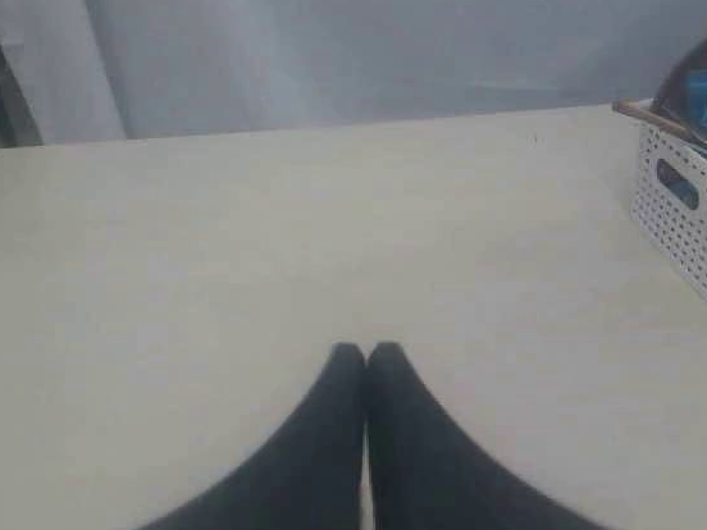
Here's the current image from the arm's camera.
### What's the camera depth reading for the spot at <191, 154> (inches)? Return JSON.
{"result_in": 26.2}

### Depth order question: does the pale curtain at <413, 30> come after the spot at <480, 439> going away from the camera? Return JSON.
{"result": true}

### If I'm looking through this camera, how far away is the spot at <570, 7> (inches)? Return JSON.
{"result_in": 26.6}

